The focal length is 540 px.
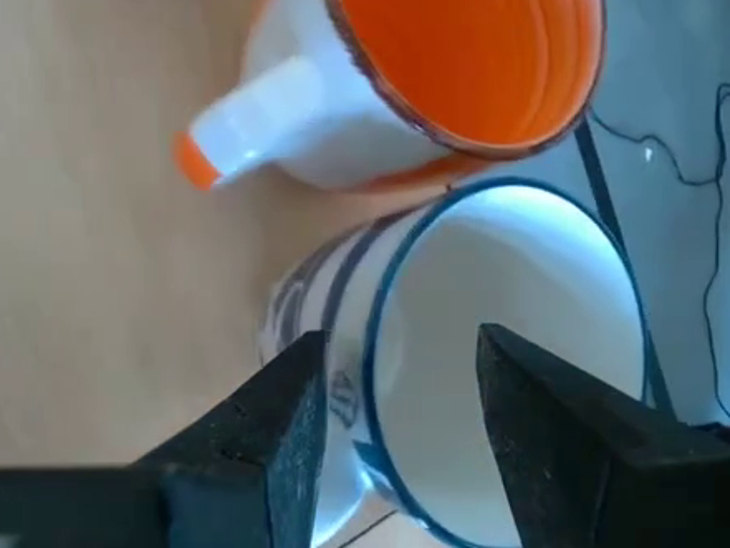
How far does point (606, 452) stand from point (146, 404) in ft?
0.516

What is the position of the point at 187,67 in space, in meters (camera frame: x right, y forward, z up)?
(-0.065, 0.194, 0.075)

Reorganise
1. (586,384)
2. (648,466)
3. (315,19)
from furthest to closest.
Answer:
(315,19), (586,384), (648,466)

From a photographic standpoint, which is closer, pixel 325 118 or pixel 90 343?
pixel 325 118

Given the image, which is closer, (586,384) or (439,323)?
(586,384)

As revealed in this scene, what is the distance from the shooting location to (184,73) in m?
0.193

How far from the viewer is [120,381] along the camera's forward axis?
0.177 m

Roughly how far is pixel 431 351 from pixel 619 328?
4.9 cm

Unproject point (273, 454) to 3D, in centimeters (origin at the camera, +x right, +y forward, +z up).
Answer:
(-1.1, 6.3, -2.1)

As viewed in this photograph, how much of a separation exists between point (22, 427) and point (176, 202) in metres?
0.087

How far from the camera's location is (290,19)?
4.88 inches

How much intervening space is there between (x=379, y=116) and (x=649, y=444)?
0.291ft

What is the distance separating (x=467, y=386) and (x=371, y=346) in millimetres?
59

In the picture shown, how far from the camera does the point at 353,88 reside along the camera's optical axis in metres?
0.122

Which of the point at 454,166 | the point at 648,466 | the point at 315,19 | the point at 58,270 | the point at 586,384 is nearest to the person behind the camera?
the point at 648,466

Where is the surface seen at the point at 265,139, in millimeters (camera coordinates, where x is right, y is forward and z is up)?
(-24, 128, 32)

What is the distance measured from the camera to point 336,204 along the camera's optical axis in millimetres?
219

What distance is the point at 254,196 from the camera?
20.3cm

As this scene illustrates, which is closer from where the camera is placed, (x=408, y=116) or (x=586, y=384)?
(x=586, y=384)

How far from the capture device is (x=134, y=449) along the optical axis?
17.9 centimetres

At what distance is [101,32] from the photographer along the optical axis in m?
0.180

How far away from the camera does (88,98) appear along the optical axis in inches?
6.98
